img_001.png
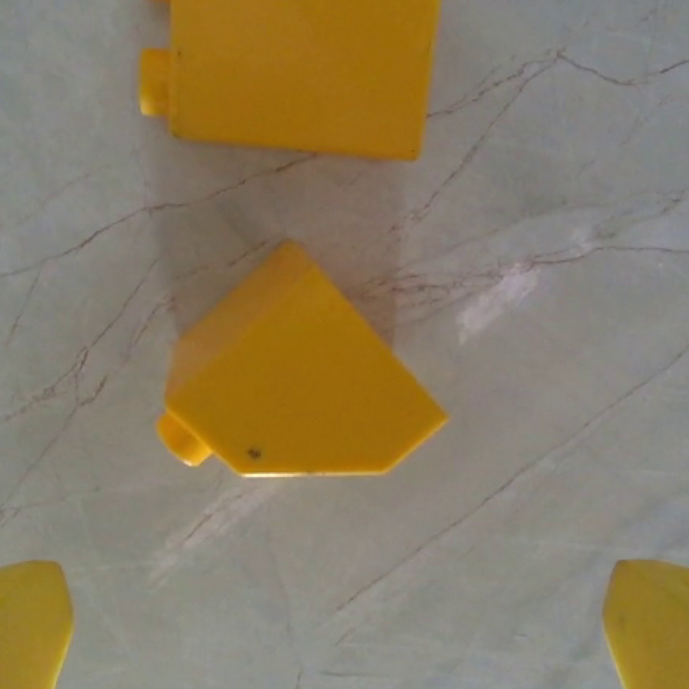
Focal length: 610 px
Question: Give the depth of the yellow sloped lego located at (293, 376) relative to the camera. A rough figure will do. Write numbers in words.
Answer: nine centimetres

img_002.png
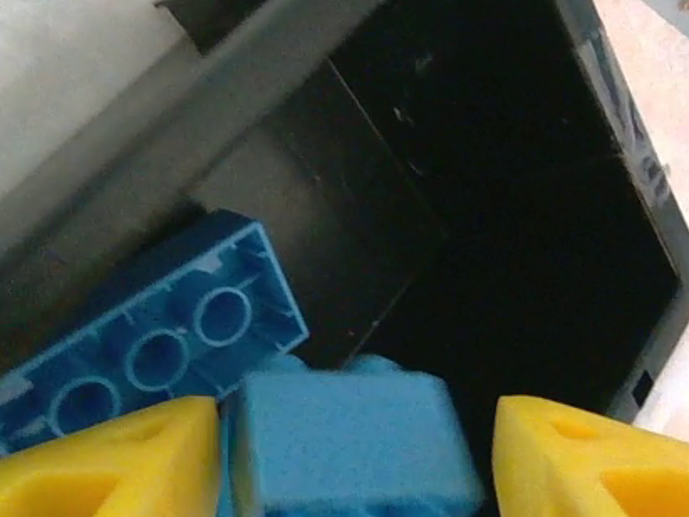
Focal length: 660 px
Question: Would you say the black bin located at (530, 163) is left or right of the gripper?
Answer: right

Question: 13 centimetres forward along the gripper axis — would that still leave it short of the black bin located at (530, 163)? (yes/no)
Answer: no

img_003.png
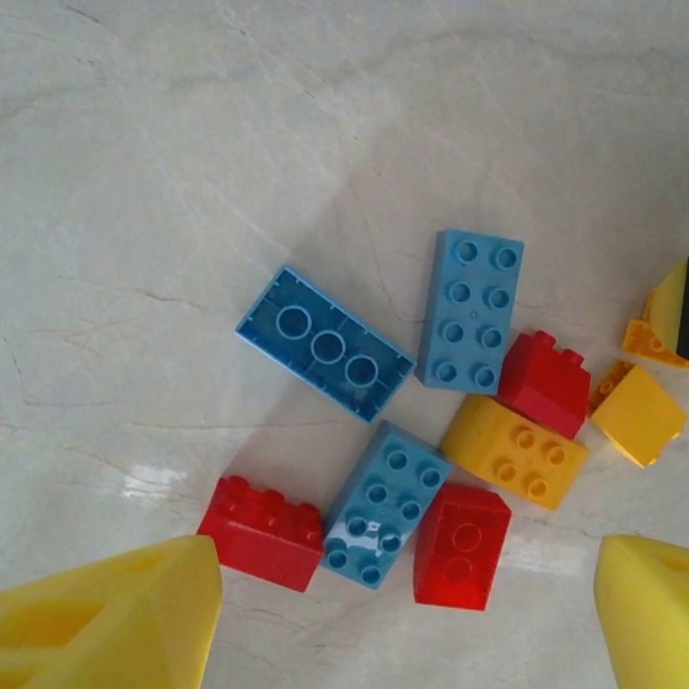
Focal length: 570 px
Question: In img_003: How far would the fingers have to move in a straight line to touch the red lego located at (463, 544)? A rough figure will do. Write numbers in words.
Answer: sixteen centimetres

